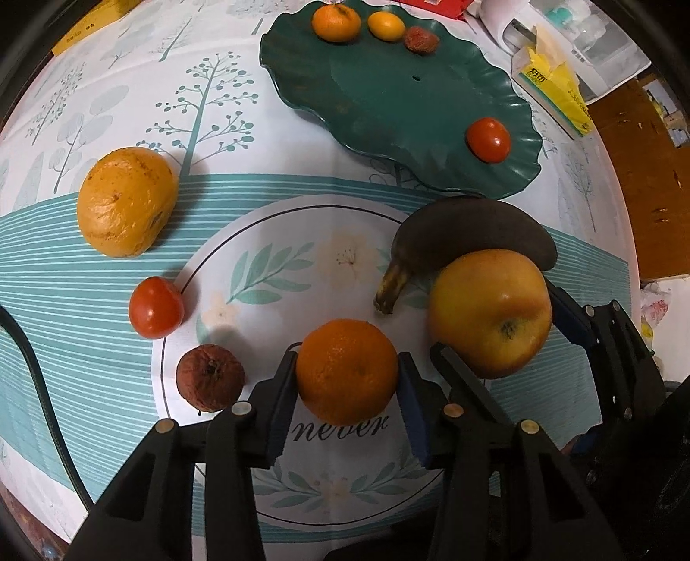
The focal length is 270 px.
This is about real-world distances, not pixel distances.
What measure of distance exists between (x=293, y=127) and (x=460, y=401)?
0.558ft

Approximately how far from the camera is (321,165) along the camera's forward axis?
0.14 metres

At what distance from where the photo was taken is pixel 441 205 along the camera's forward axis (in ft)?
0.41

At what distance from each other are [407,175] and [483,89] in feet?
0.52

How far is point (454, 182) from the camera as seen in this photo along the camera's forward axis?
0.14 metres

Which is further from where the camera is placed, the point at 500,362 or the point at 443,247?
the point at 443,247

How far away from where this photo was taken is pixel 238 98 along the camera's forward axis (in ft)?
0.43

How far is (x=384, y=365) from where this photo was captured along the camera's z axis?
0.10m

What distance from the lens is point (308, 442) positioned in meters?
0.12

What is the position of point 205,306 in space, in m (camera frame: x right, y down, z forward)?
(-0.068, 0.007, 0.119)

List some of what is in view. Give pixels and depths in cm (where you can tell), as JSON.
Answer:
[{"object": "brown dried fruit", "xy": [420, 40]}, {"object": "tangerine", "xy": [337, 22]}, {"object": "large yellow-orange fruit", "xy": [127, 200], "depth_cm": 7.6}, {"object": "green wavy plate", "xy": [388, 112], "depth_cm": 14.8}, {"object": "small yellow fruit", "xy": [387, 26]}, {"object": "shrivelled brown fruit", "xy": [210, 381], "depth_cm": 9.3}]

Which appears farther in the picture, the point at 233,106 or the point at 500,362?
the point at 233,106

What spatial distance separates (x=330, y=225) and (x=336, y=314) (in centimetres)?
4.7

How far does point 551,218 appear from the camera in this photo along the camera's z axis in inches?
7.28

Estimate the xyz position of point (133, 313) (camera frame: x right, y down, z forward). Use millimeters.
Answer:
(-94, 9, 91)

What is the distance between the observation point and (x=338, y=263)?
13.6 centimetres

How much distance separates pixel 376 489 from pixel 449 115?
26.5cm
